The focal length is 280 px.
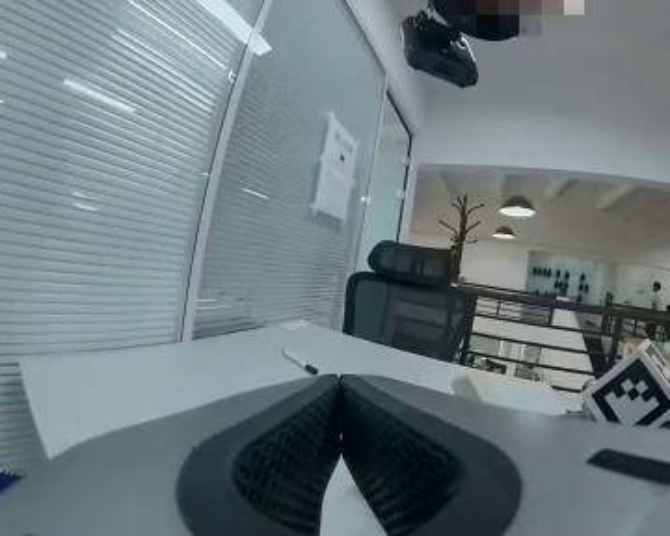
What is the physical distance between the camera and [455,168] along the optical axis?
7.851 ft

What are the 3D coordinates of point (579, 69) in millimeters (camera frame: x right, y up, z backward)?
(2378, 1847, -1768)

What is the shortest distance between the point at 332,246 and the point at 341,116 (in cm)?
64.6

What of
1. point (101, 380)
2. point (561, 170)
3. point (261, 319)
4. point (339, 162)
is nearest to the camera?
point (101, 380)

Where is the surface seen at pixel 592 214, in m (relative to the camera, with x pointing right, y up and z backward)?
(4.930, 0.892, -4.157)

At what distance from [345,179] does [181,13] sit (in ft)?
3.231

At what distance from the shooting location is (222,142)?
71.8 cm

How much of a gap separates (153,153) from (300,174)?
1.928ft

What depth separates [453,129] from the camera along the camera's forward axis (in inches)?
92.33

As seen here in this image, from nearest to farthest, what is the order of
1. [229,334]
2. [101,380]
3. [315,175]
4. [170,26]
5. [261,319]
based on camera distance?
1. [101,380]
2. [170,26]
3. [229,334]
4. [261,319]
5. [315,175]

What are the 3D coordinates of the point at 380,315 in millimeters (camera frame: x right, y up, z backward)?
(183, -194, -1125)

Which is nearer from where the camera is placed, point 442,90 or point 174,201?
point 174,201

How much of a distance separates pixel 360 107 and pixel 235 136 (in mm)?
903

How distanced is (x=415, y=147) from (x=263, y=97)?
6.544 feet

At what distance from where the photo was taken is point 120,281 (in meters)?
0.564

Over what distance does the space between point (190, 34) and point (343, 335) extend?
1109mm

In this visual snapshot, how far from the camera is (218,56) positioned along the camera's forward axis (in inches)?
25.15

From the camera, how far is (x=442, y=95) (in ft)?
7.852

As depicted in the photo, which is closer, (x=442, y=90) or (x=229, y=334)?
(x=229, y=334)

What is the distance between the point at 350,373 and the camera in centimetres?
74.1

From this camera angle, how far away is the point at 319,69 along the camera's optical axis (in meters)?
1.025

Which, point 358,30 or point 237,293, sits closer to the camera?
point 237,293

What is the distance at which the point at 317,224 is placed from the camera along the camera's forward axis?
123.3 centimetres
